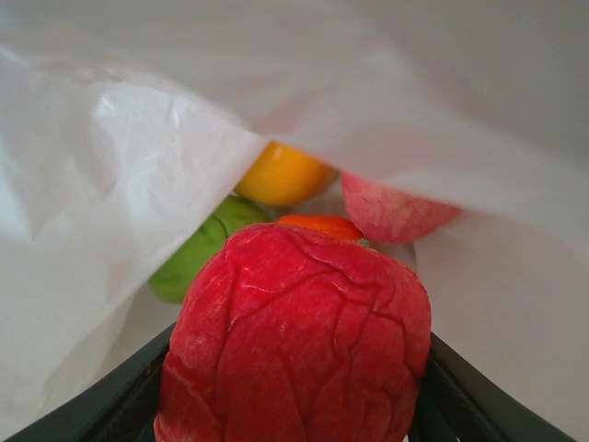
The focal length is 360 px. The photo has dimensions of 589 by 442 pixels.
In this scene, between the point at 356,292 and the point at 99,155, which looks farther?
the point at 99,155

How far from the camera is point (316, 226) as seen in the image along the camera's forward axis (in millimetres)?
180

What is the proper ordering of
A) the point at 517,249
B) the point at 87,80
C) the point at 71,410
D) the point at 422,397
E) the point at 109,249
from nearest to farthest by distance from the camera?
the point at 71,410 → the point at 422,397 → the point at 87,80 → the point at 109,249 → the point at 517,249

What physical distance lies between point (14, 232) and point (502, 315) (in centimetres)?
21.1

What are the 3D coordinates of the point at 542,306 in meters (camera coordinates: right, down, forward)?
(0.119, 0.041, 0.171)

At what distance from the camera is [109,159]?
0.135m

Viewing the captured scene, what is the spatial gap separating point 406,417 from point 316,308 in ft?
0.106

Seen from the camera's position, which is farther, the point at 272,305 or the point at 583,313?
the point at 583,313

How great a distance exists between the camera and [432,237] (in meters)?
0.200

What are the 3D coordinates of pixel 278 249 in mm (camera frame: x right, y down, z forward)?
(-3, 7, 78)

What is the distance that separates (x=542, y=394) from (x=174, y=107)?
0.647 ft

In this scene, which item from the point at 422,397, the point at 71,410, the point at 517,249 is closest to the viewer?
the point at 71,410

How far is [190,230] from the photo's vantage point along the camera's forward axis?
0.166 metres

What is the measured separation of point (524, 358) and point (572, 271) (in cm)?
4.8

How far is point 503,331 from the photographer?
0.566 feet

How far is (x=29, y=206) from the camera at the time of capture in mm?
126

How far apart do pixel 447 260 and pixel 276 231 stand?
0.466 ft

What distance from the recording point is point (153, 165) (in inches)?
5.63

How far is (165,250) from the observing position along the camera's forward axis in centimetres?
16.7

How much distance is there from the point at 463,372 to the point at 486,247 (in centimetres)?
13.8

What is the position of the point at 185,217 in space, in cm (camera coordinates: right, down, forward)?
(-4.7, 0.0, 16.0)

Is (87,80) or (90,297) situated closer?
(87,80)

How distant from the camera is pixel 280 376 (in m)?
0.068
